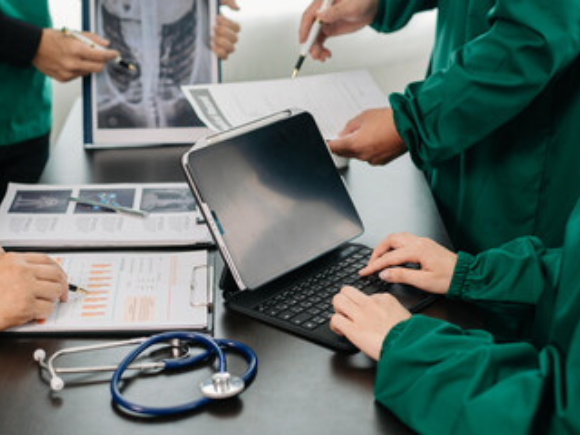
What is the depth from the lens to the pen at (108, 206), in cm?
128.9
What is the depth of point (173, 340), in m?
0.839
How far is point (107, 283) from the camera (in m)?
1.003
